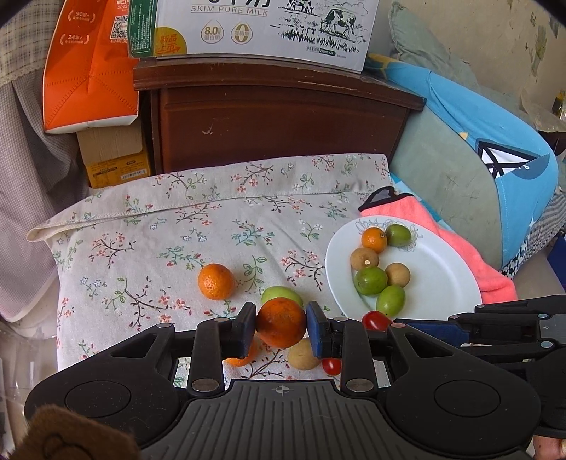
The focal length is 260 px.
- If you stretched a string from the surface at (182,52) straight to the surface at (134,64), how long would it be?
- 3.8 inches
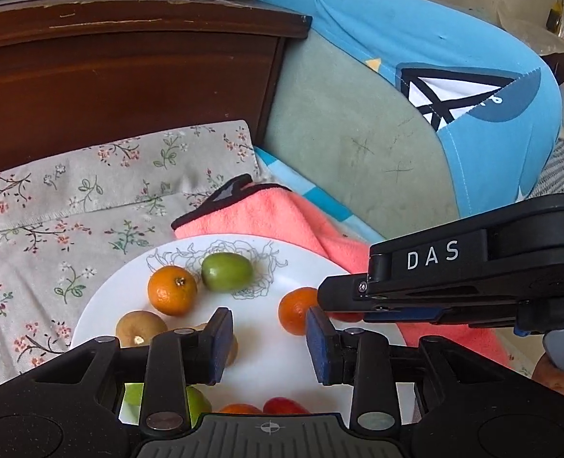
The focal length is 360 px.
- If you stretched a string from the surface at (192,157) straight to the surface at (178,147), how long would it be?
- 0.8 inches
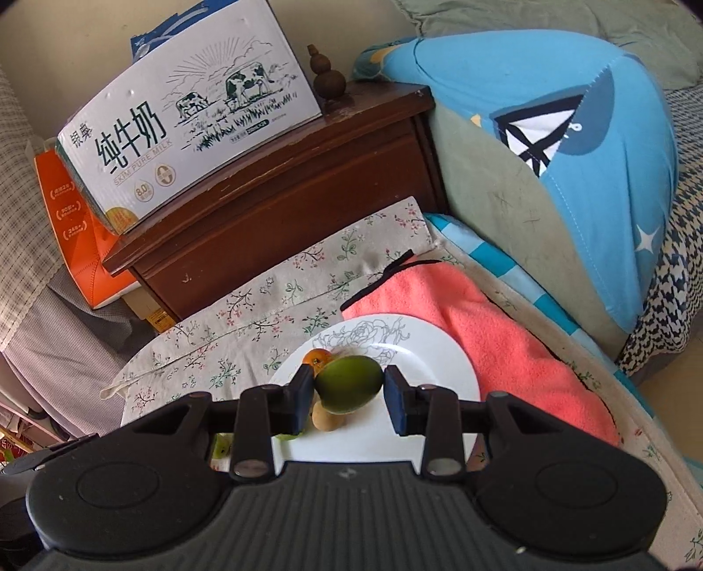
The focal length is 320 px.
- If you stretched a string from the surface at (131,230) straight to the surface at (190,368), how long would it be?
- 8.7 inches
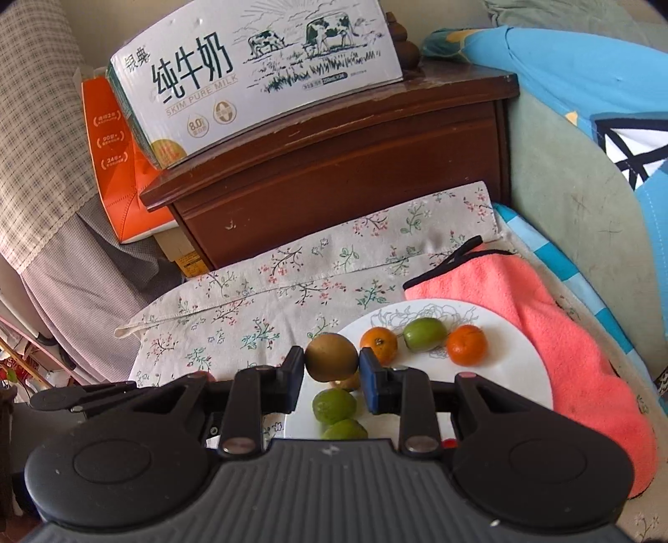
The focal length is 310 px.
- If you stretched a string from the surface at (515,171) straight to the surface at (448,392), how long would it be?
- 15.3 inches
